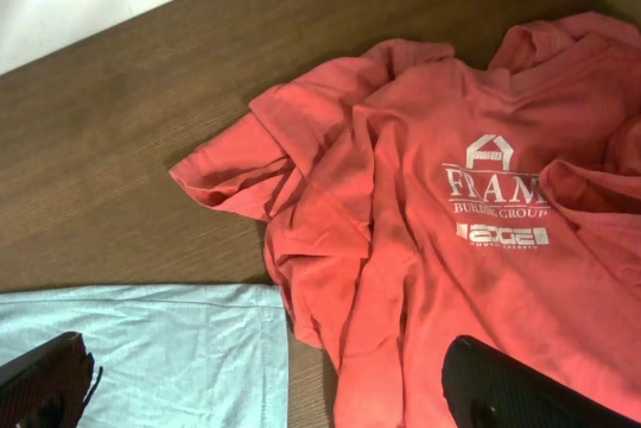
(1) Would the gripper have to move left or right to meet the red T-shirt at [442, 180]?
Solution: That's right.
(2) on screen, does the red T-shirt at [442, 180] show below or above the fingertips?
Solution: The red T-shirt at [442, 180] appears above the fingertips in the photo.
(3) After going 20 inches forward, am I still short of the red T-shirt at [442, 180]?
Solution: No.
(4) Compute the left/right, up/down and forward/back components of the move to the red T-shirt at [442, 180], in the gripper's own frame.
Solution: Go 5.5 inches to the right, 1.3 inches down and 8.6 inches forward.
